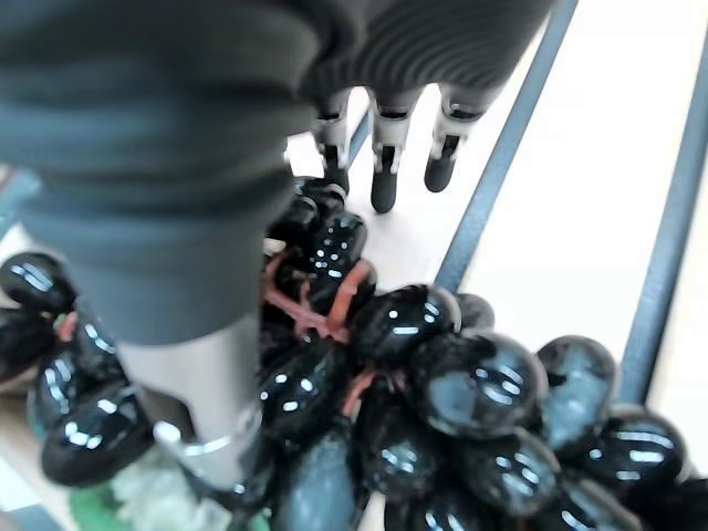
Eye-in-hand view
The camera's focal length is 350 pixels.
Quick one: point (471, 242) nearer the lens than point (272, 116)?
No
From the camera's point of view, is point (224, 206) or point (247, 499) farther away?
It would be point (247, 499).
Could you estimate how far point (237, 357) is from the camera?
6.9 cm from the camera.
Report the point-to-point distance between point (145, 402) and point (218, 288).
roughly 3.3 cm
